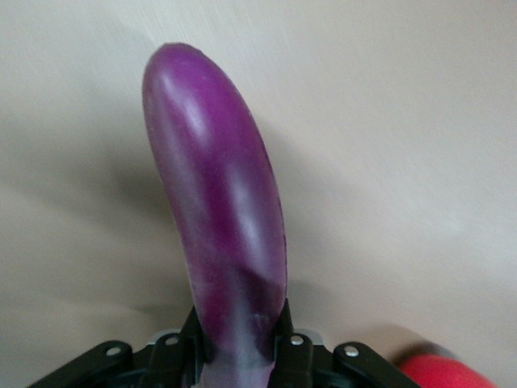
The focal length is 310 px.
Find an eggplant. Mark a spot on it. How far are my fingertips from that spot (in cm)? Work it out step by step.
Where the fingertips would meet: at (241, 316), depth ≈ 16.4 cm
Eggplant: at (207, 145), depth ≈ 8.8 cm
Forward = object depth − fingertip depth = 8.8 − 16.4 = -7.6 cm
Right of the fingertips ≈ -0.5 cm
Down from the fingertips ≈ -7.7 cm
Straight-line distance = √(forward² + right² + down²) = √((-7.6)² + (-0.5)² + (-7.7)²) = 10.8 cm
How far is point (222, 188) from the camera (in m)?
0.09
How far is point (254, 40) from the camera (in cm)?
13.1
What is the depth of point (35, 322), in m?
0.15
